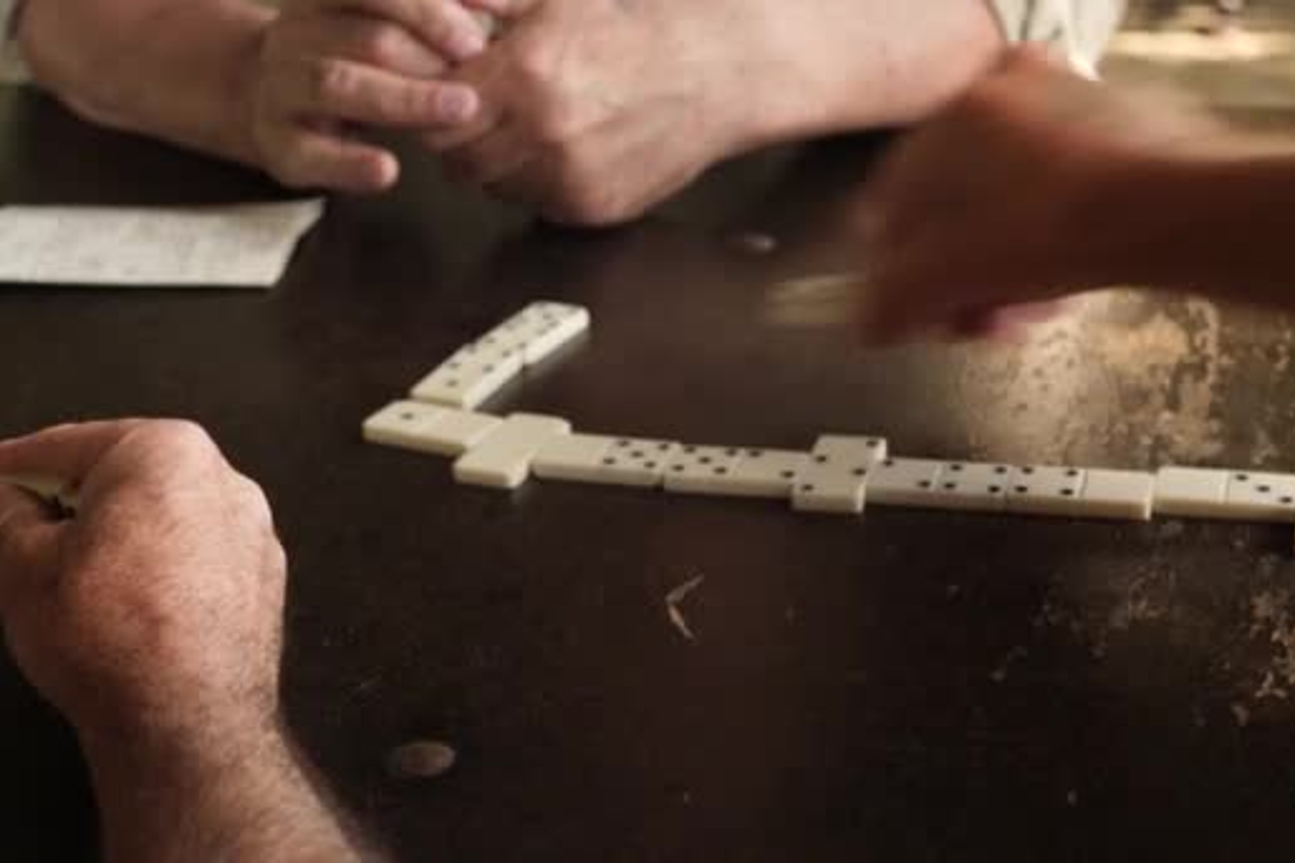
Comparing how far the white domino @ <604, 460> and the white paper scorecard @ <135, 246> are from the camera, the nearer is the white domino.
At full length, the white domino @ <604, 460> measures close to 4.6 cm.
